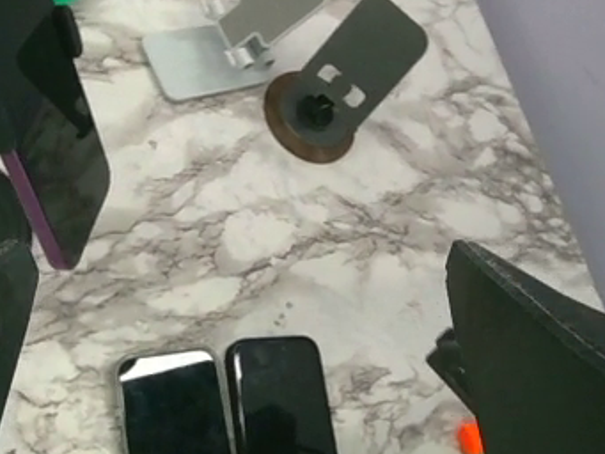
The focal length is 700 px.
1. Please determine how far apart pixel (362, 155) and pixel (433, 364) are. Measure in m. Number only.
0.338
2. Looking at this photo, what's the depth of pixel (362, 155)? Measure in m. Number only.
0.655
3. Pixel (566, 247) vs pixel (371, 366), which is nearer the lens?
pixel (371, 366)
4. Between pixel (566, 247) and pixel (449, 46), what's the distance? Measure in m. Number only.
0.254
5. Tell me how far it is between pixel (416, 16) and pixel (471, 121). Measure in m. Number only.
0.136
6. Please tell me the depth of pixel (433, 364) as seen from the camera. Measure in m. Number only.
0.345
